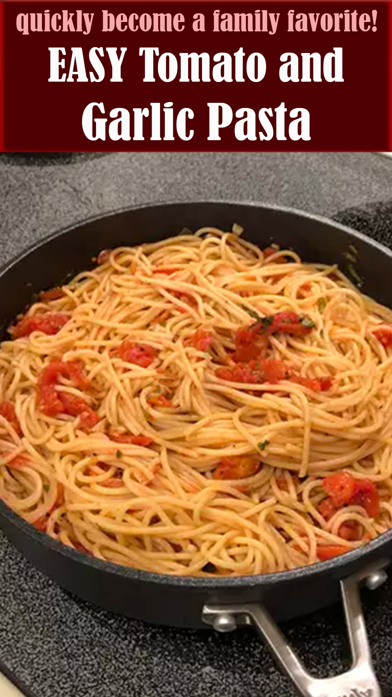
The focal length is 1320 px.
Prompt: The diced tomato piece located at [266, 328] — how wide is it in reality? [centimetres] Leave out the unit.
Response: 1.9

Prompt: how long is the diced tomato piece located at [266, 328]
[centimetres] Leave out the unit.
Response: 4.8

